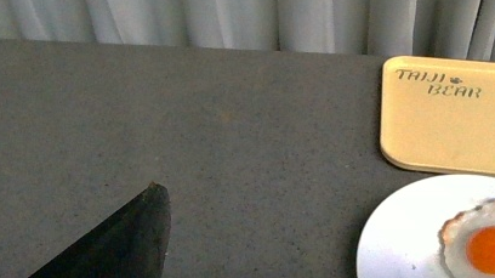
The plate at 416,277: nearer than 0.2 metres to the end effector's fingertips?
No.

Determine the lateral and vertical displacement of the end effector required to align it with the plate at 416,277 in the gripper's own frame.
Right 0.068 metres, down 0.236 metres.

